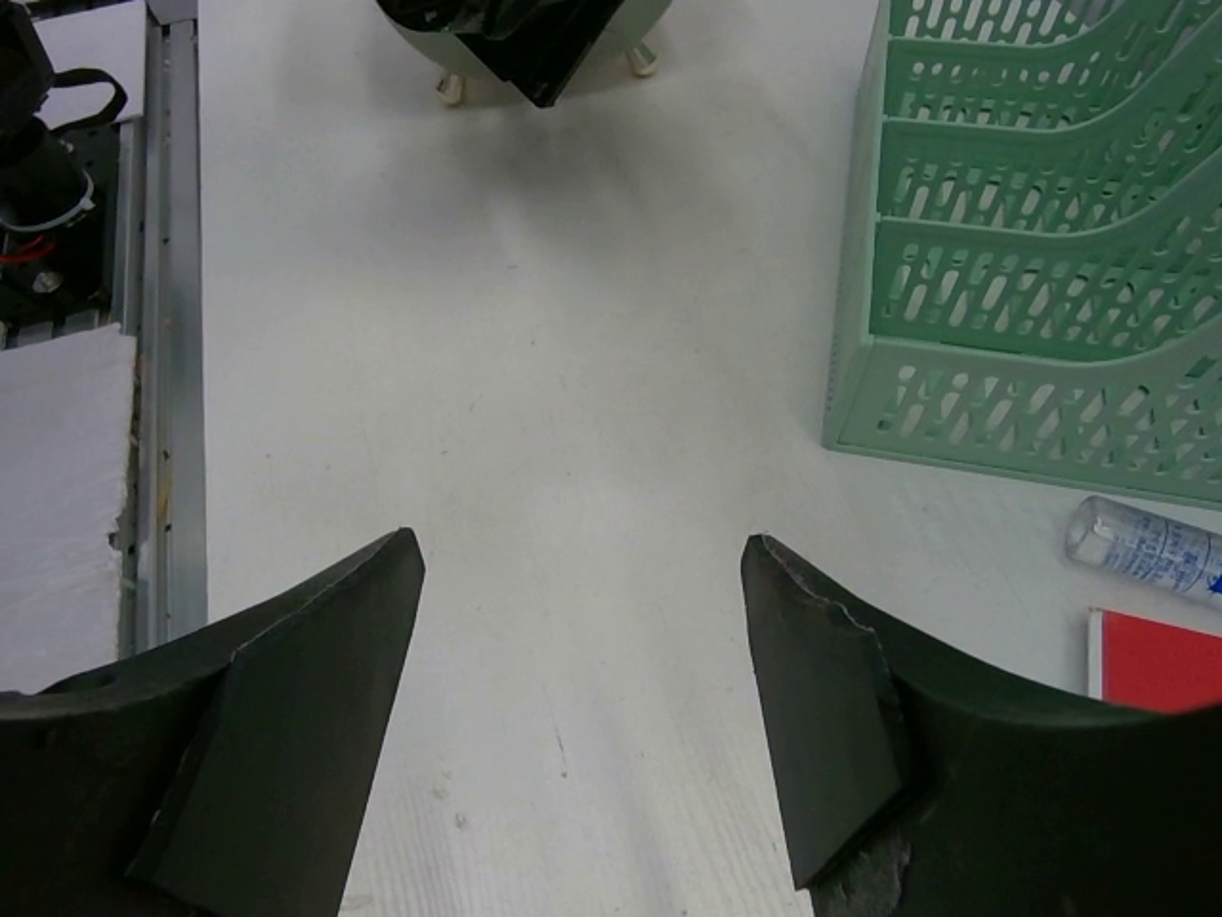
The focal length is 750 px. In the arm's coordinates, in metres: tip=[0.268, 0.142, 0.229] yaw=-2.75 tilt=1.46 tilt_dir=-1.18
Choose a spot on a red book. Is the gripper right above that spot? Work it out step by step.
Red book: pixel (1156, 667)
Spot straight below the gripper: (611, 768)
Error right in the image ≈ 0.236 m
Error up in the image ≈ 0.035 m
Image right, in the arm's axes = (cos(yaw), sin(yaw)) = (cos(-2.75), sin(-2.75)) = (-0.924, -0.382)
Image up, in the arm's axes = (-sin(yaw), cos(yaw)) = (0.382, -0.924)
Move = error right × image right + error up × image up = 0.236 × (-0.924, -0.382) + 0.035 × (0.382, -0.924) = (-0.205, -0.122) m
Goal = tip + move = (0.268, 0.142) + (-0.205, -0.122) = (0.063, 0.020) m
Distance to move = √((-0.205)² + (-0.122)²) = 0.239 m
Lined up (within 0.02 m)? 0.239 ≥ 0.02, so no
